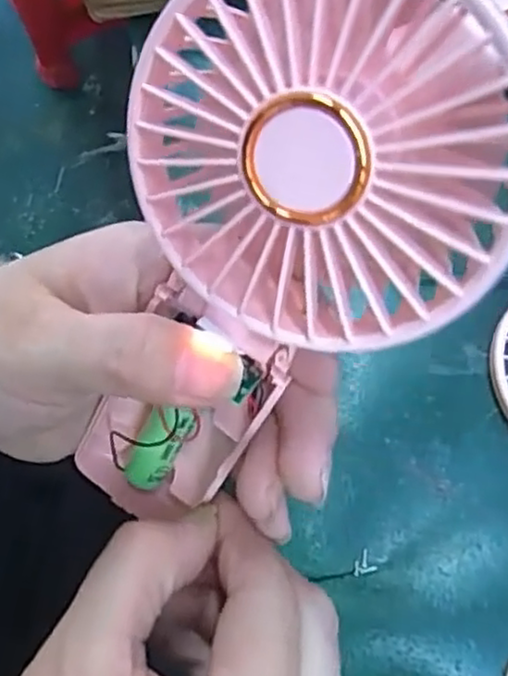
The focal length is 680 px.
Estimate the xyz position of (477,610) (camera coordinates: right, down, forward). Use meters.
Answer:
(0.084, 0.099, 0.276)

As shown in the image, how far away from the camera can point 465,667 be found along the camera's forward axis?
0.269m

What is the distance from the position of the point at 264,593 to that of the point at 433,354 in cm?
15.7

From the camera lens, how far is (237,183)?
0.475ft

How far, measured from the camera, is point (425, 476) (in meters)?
0.296

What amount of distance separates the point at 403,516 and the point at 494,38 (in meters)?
0.216

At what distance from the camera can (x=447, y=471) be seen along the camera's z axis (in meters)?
0.297

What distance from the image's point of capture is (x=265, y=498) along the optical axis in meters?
0.179

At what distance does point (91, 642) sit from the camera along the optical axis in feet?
0.594

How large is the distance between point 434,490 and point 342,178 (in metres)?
0.194

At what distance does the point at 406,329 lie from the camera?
5.80 inches

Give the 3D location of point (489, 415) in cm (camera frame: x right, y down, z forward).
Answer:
(10.1, 3.1, 30.1)

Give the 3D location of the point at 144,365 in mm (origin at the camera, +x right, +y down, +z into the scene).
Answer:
(-27, 6, 171)

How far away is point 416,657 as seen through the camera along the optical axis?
0.272 metres

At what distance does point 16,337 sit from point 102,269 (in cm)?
2.9

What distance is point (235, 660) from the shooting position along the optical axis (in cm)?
17.2
